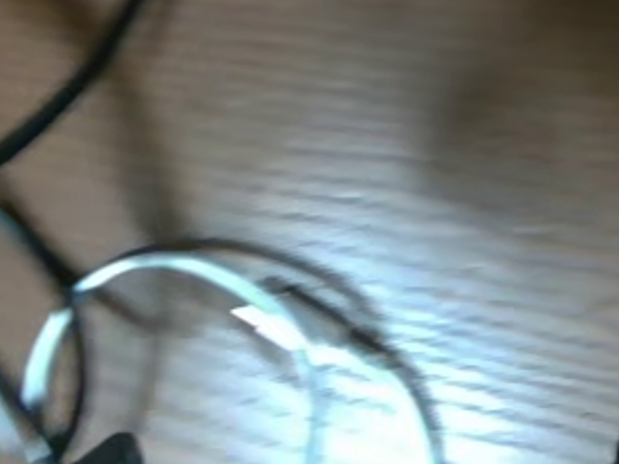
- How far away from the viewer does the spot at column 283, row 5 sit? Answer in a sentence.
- It's about 15.4 centimeters away.
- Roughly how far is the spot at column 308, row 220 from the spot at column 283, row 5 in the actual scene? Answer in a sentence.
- I get 4.6 centimeters.
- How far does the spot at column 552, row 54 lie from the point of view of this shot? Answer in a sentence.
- It's 13.9 centimeters away.
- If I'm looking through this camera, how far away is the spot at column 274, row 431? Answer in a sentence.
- I'd estimate 17.8 centimeters.
